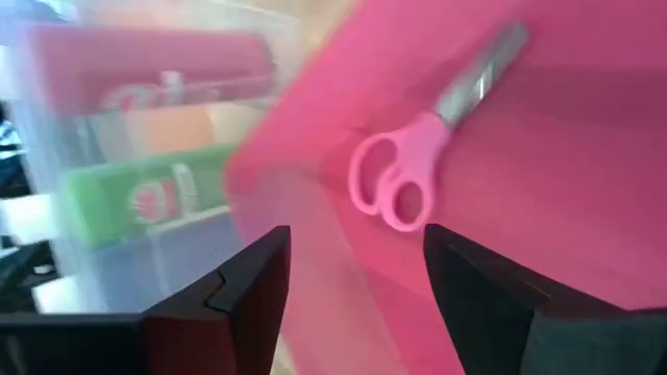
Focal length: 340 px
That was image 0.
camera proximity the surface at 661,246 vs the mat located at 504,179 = the surface at 661,246
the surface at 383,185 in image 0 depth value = 19.4 cm
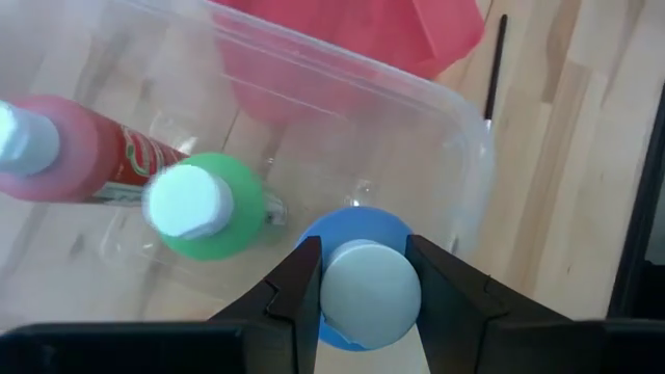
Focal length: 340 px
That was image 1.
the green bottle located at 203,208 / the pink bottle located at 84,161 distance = 7.3 cm
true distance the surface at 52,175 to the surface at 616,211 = 41.1 cm
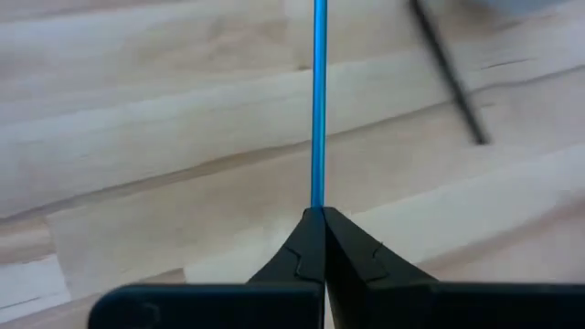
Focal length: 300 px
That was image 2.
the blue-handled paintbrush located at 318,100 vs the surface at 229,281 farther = the surface at 229,281
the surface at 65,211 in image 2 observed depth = 14.1 cm
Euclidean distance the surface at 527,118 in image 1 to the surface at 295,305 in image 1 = 31.8 cm
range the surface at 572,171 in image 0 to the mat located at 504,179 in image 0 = 2.6 cm
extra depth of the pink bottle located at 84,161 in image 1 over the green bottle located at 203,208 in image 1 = 2.8 cm
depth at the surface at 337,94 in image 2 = 17.0 cm
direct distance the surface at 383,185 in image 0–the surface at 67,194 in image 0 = 18.0 cm
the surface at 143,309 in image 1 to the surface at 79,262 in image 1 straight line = 6.6 cm
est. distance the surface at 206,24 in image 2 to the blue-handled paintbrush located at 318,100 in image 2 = 9.0 cm
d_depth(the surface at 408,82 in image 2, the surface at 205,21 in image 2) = 2.8 cm
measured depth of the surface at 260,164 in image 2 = 16.2 cm
